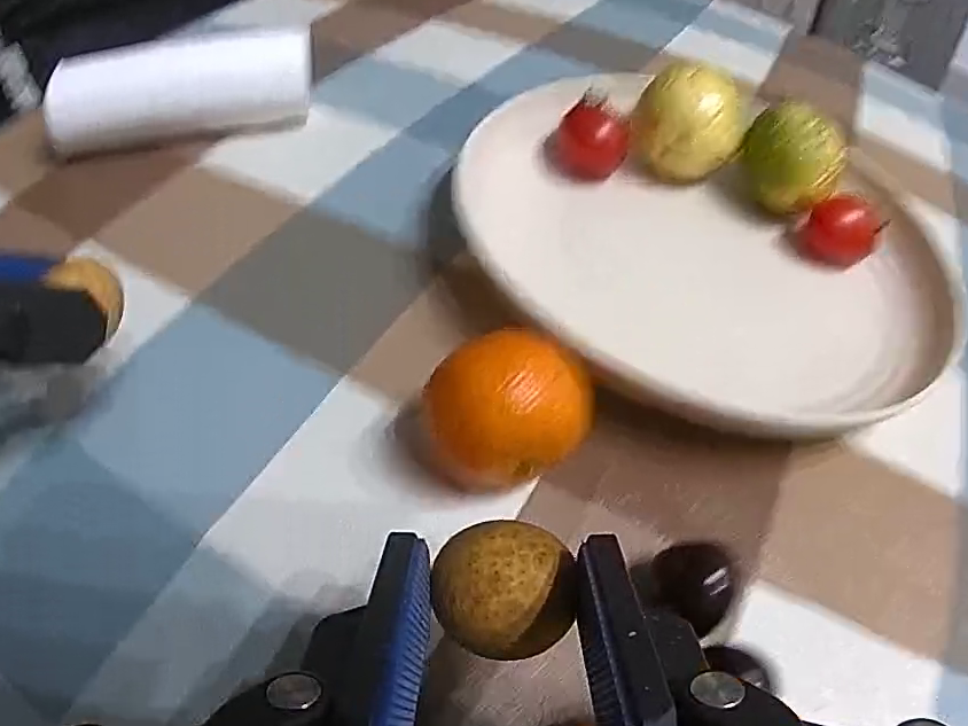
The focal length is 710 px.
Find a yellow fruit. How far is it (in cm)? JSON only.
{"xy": [501, 580], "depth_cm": 11.9}
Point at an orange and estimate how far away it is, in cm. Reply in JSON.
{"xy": [508, 405], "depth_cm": 16.2}
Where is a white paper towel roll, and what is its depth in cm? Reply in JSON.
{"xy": [221, 79], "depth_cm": 26.5}
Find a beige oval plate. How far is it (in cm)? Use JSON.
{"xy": [686, 296], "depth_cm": 24.3}
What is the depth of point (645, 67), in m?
0.38
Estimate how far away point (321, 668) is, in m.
0.08
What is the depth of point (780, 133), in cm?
25.5
